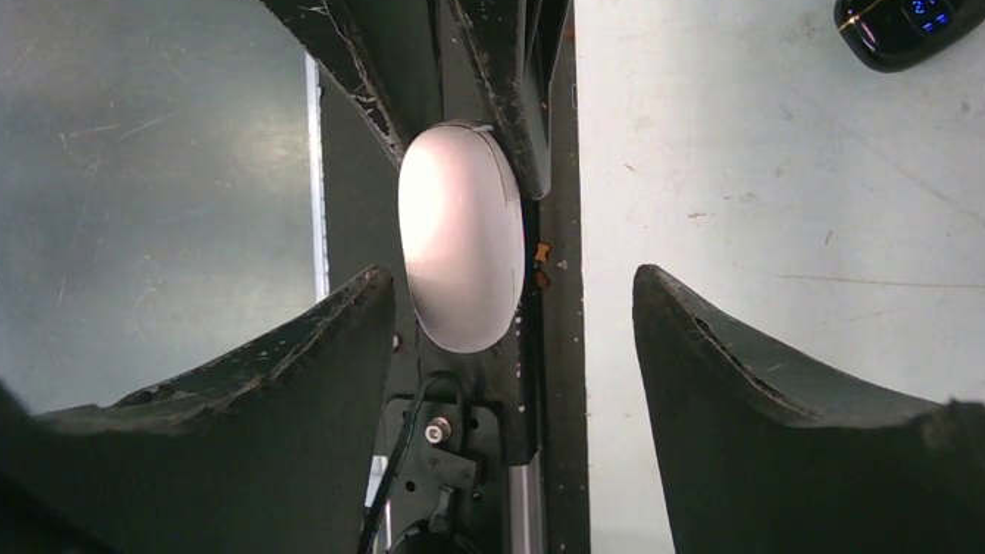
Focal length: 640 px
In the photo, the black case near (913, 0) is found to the right of the gripper.
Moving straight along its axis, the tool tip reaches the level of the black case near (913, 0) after 137 mm.
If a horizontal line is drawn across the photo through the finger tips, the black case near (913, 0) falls above it.
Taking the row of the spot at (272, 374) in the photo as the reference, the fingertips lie above it.
